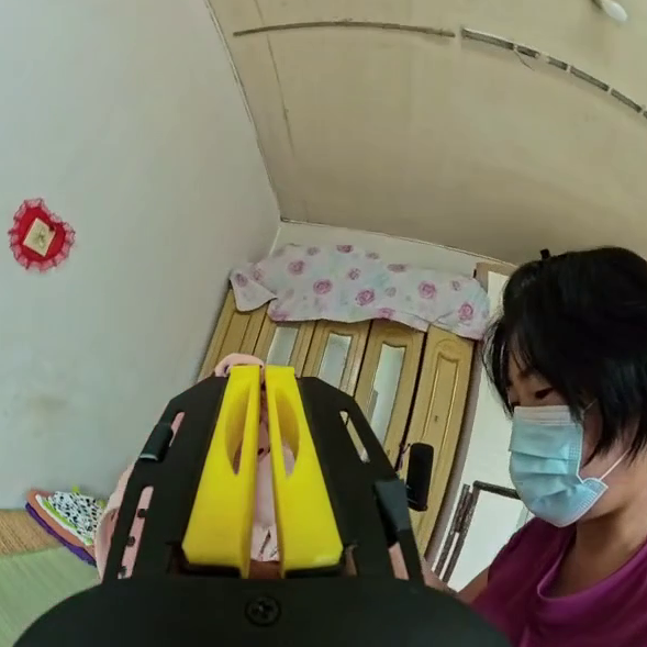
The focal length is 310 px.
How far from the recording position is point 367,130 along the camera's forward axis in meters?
2.111

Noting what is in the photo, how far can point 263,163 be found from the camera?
264.3cm

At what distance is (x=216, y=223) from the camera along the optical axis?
220.0 cm

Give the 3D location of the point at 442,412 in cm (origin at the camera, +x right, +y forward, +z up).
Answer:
(91.7, 221.4, -63.4)

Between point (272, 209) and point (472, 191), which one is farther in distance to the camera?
point (272, 209)

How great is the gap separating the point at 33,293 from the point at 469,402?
9.154 ft

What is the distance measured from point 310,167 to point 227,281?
4.084ft

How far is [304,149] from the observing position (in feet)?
7.895

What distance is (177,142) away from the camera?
155.0cm

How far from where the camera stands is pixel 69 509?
0.914 m

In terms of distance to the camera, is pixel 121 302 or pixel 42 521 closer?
pixel 42 521

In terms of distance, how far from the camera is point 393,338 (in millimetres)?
2431

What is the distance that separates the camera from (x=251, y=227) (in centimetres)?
276.7

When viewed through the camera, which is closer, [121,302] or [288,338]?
[121,302]

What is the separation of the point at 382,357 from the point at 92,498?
222.7 centimetres

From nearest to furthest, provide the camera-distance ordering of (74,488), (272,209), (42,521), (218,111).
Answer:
(42,521) → (74,488) → (218,111) → (272,209)

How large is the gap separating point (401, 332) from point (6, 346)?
97.27 inches

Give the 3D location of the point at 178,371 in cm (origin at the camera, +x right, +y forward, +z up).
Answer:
(-108.1, 211.6, -34.3)

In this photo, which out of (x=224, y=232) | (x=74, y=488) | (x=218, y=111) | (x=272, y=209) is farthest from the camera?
(x=272, y=209)

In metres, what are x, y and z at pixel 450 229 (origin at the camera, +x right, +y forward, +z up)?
(1.259, 2.910, 0.940)

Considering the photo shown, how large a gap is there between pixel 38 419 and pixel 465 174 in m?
3.168

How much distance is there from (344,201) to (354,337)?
4.451ft

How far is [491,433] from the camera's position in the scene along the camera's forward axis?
2095mm
